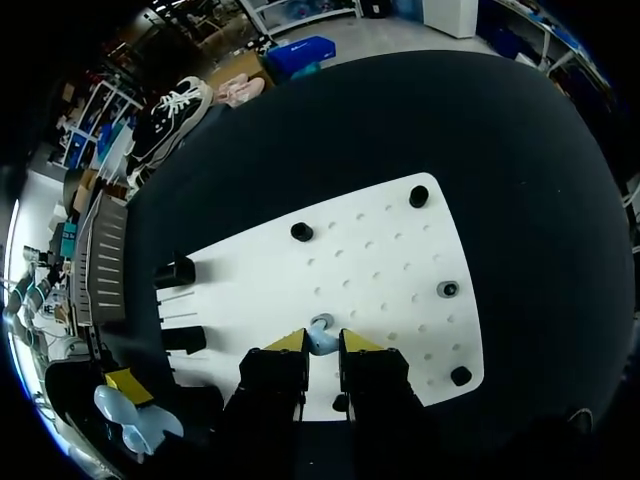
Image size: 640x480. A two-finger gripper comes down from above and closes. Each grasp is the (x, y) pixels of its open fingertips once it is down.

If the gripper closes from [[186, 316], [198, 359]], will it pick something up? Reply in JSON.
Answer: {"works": true}

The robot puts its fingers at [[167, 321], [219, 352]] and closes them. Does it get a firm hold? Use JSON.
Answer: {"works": true}

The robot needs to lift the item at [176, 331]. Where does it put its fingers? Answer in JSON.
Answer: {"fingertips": [[186, 314], [194, 359]]}

